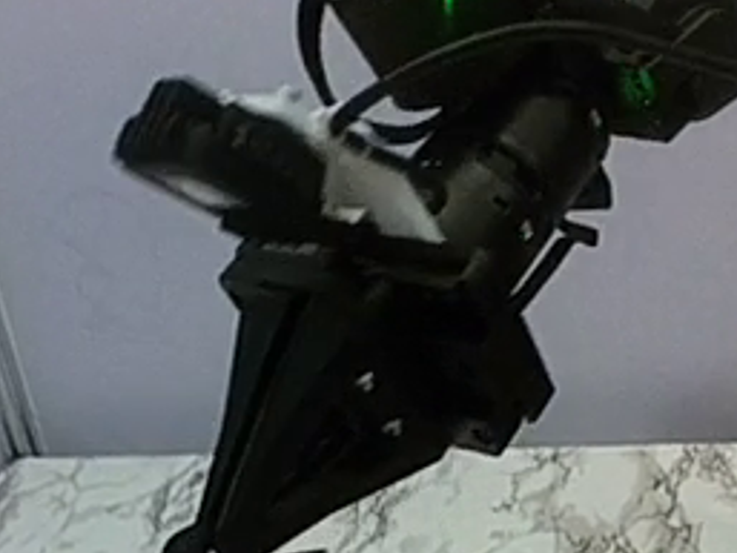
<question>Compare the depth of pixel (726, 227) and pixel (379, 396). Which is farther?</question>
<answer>pixel (726, 227)</answer>
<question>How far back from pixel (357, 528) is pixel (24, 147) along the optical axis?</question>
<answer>18.0cm</answer>
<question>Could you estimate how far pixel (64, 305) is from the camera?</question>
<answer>92.0cm</answer>
